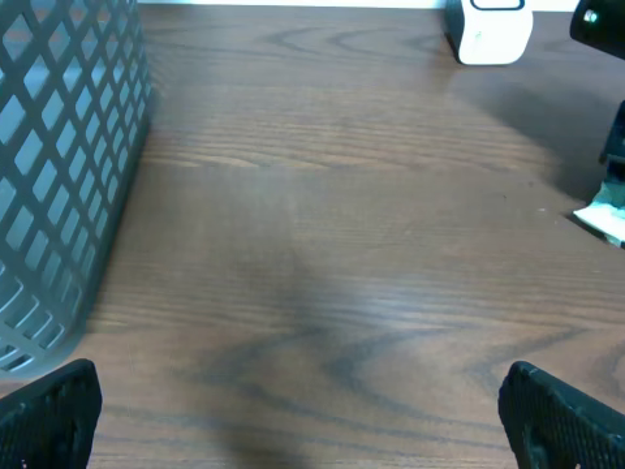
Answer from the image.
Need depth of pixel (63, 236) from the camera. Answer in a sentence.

The camera is separated from pixel (63, 236) by 27.4 centimetres.

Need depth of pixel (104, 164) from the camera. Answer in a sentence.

The camera is separated from pixel (104, 164) by 33.5 centimetres.

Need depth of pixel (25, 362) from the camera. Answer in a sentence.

The camera is separated from pixel (25, 362) by 27.7 centimetres.

